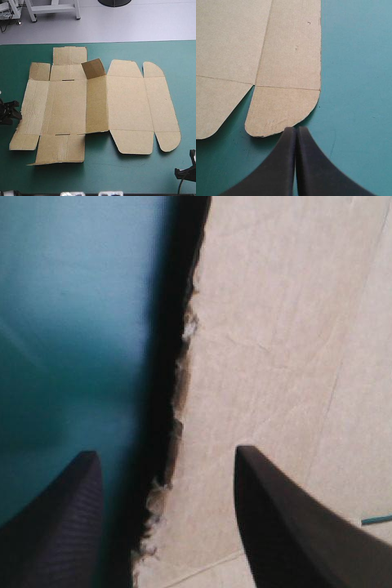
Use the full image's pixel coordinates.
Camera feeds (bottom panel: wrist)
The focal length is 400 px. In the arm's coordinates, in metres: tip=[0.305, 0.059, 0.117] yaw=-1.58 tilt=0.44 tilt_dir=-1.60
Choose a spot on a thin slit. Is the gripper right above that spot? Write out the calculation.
Thin slit: at (391, 518)
Where the gripper would land: (121, 421)
Error right in the image: about 0.172 m
Error up in the image: about -0.112 m
Image right, in the arm's axes = (cos(yaw), sin(yaw)) = (cos(-1.58), sin(-1.58)) = (-0.009, -1.000)
Image up, in the arm's axes = (-sin(yaw), cos(yaw)) = (1.000, -0.009)
Move = error right * image right + error up * image up = 0.172 * (-0.009, -1.000) + (-0.112) * (1.000, -0.009) = (-0.114, -0.171) m
Goal = tip + move = (0.305, 0.059) + (-0.114, -0.171) = (0.191, -0.112) m
Distance to move = sqrt((-0.114)^2 + (-0.171)^2) = 0.206 m
Lined up (within 0.02 m)? 0.206 >= 0.02, so no
